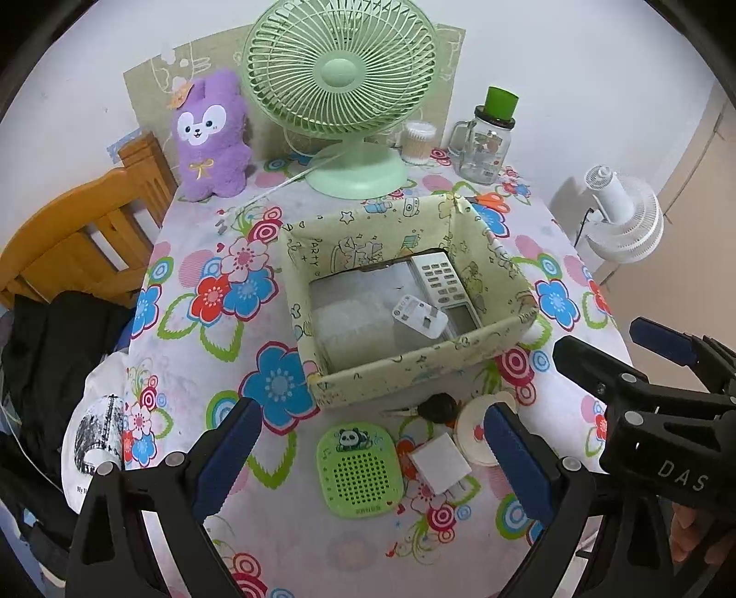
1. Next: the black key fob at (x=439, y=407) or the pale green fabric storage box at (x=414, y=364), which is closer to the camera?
pale green fabric storage box
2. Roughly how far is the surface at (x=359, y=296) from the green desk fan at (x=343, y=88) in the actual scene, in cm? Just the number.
23.2
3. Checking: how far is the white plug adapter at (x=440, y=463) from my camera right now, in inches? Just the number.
8.6
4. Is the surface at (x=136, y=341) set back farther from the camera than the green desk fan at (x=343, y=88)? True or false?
true
